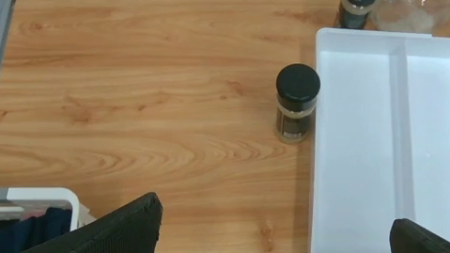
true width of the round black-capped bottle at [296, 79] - 34mm.
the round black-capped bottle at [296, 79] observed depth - 373mm.
